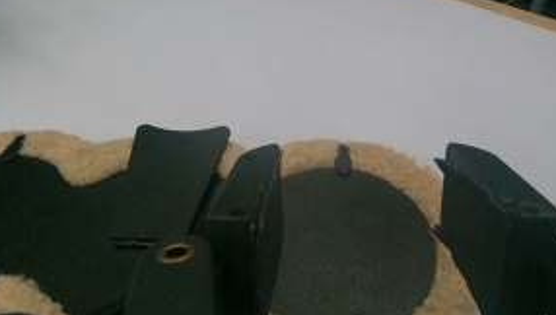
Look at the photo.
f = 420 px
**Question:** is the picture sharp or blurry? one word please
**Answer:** blurry

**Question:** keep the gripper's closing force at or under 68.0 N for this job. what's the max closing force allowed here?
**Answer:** 68.0 N

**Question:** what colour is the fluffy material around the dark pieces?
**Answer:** the fluffy material is tan.

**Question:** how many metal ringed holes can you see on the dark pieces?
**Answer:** there's one metal ringed hole in view.

**Question:** Please determine whether the spot located at (x=170, y=174) is closer to the camera than the spot located at (x=401, y=41). (Y/N)
**Answer:** Y

